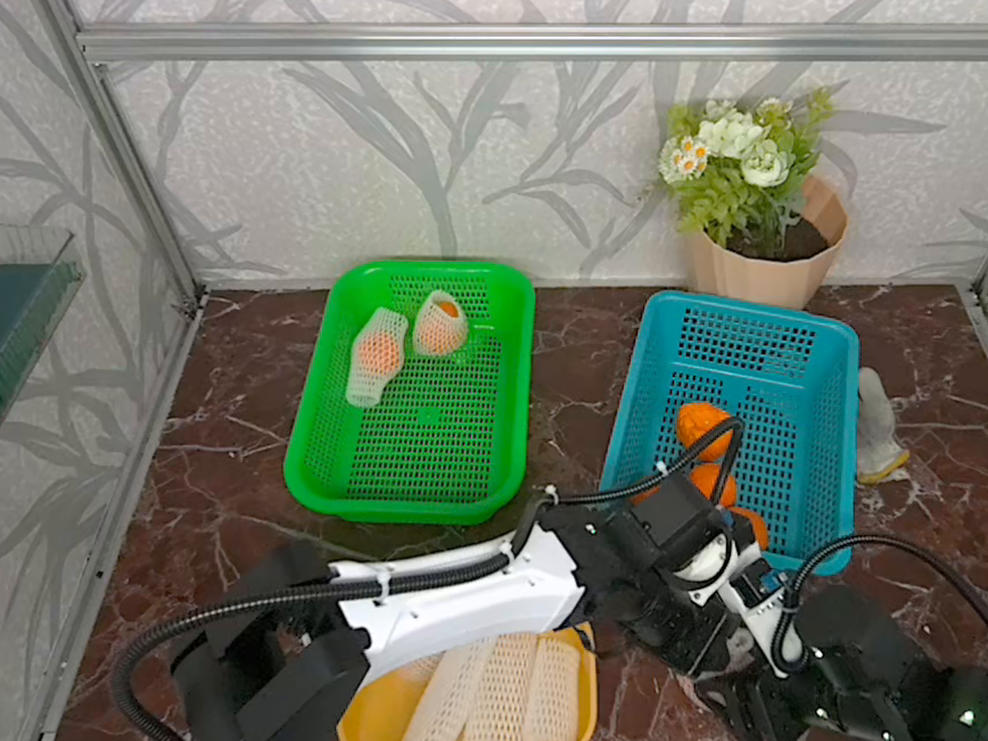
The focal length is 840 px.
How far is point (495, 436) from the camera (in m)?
1.055
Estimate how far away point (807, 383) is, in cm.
108.9
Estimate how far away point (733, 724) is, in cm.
71.2
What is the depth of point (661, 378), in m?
1.107
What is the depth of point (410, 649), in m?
0.499
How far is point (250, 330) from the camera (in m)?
1.181
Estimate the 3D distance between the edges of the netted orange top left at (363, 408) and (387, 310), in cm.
13.2
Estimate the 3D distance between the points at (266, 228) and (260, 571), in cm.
81.2
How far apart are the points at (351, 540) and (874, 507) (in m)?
0.622
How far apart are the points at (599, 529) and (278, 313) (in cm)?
74.3
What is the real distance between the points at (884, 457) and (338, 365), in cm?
69.2
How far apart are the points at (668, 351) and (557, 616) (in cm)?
58.2
